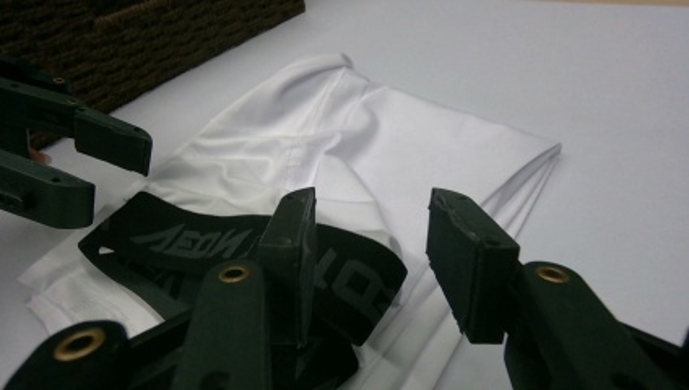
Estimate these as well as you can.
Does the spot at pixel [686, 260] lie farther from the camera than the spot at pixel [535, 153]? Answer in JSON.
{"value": false}

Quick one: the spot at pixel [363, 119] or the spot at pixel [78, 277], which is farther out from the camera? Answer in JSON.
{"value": "spot at pixel [363, 119]"}

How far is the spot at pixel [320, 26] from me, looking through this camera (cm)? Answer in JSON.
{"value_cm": 39.6}

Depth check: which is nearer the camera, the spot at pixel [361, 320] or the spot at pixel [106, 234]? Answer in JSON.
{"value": "spot at pixel [361, 320]"}

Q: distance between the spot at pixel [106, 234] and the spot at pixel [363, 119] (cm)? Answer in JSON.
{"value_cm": 17.0}

